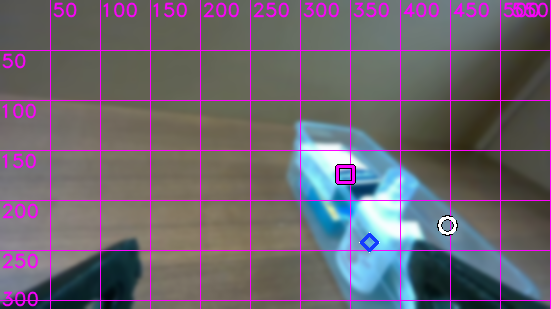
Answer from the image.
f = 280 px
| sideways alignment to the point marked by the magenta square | Right by 9.4 cm |
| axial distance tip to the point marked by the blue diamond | 13.6 cm |
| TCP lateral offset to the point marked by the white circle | Right by 19.8 cm |
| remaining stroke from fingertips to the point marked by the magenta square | 25.8 cm |
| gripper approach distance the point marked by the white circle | 18.0 cm |
